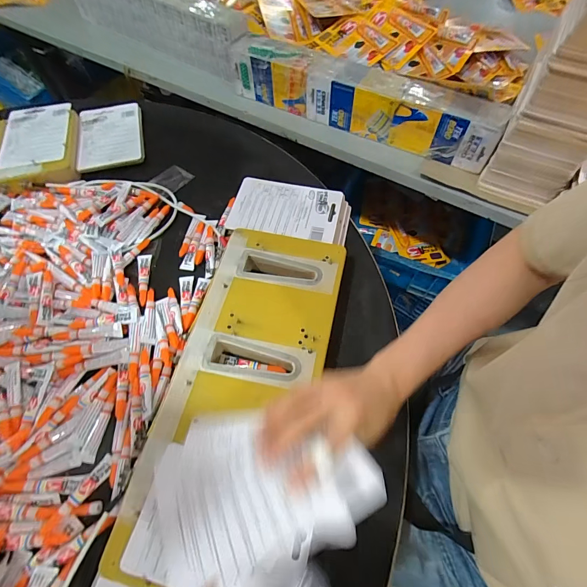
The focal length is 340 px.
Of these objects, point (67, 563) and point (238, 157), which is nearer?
point (67, 563)

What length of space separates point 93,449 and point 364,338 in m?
0.35

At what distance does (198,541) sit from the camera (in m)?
0.26

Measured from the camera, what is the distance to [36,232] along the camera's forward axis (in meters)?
0.55

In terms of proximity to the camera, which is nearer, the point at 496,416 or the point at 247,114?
the point at 496,416

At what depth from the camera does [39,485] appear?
37.4 centimetres

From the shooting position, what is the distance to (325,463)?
0.923ft

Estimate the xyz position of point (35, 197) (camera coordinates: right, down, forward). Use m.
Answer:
(-0.444, -0.165, 0.592)

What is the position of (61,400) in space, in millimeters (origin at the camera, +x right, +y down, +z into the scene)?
(-278, 128, 412)

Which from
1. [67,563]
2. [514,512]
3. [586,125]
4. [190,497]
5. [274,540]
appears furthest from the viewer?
[586,125]

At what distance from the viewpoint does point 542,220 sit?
31.2 centimetres

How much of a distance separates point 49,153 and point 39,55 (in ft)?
2.94

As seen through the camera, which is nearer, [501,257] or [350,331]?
[501,257]

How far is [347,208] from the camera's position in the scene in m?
0.55

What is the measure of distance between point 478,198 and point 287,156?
34.1 centimetres

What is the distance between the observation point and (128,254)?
1.707 ft

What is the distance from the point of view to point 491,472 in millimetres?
246

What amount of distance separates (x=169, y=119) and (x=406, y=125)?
462 millimetres

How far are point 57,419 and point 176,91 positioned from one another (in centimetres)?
71.7

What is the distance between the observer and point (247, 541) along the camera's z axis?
0.25m

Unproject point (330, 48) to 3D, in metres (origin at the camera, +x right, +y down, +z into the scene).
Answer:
(0.084, -0.555, 0.777)

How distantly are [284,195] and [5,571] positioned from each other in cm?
54.7

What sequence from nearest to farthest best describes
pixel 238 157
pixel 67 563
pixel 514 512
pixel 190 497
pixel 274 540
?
pixel 514 512, pixel 274 540, pixel 190 497, pixel 67 563, pixel 238 157
